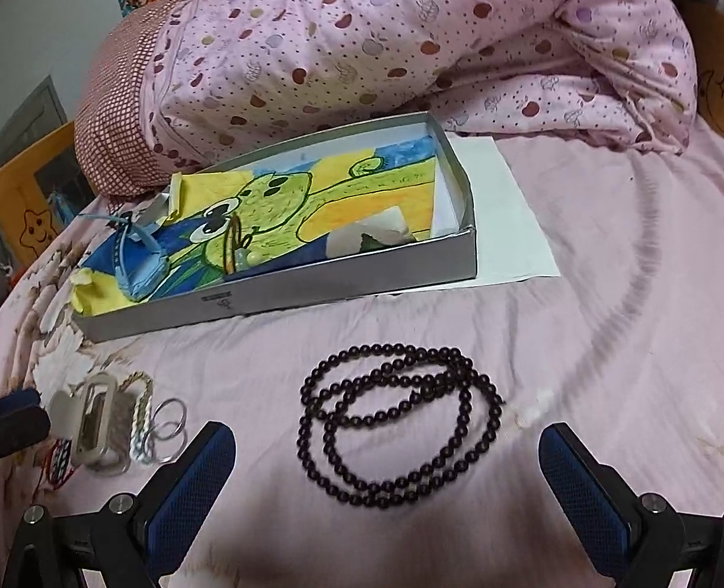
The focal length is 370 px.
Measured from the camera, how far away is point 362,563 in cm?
11.1

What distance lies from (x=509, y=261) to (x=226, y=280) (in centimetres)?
17.7

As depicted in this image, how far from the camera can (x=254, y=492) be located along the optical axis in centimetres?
14.5

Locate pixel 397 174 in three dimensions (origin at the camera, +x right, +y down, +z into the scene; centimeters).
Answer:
(3.3, -11.4, 33.5)

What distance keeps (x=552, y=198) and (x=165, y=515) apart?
299 millimetres

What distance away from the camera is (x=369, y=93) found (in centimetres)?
36.4

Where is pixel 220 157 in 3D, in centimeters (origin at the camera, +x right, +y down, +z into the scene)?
(-19.9, -19.3, 46.0)

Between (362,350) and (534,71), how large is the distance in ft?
1.265

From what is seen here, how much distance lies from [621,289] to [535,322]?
0.185 ft

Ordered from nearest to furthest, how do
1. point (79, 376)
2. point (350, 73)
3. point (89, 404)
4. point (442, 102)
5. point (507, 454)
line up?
point (507, 454) < point (89, 404) < point (79, 376) < point (350, 73) < point (442, 102)

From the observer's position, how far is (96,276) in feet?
0.989

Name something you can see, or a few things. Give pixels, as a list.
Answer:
- necklace (399, 425)

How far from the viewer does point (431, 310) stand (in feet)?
0.661

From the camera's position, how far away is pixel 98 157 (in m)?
0.451

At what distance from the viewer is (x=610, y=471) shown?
6.8 cm

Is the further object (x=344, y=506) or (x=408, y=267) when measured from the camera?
(x=408, y=267)

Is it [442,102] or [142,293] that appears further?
[442,102]

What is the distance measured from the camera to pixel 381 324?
0.203 metres
